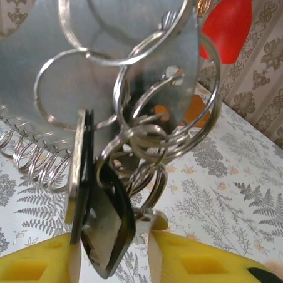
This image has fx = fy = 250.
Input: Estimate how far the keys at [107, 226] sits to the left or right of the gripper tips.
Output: With respect to the gripper tips, the lateral displacement of the keys at [107, 226] is 0.3cm to the left.
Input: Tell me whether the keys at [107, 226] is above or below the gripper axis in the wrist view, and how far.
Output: The up/down offset of the keys at [107, 226] from the tool axis, in the end effector's frame, is 2.0cm up.
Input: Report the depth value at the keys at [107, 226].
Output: The depth of the keys at [107, 226] is 7.4cm.
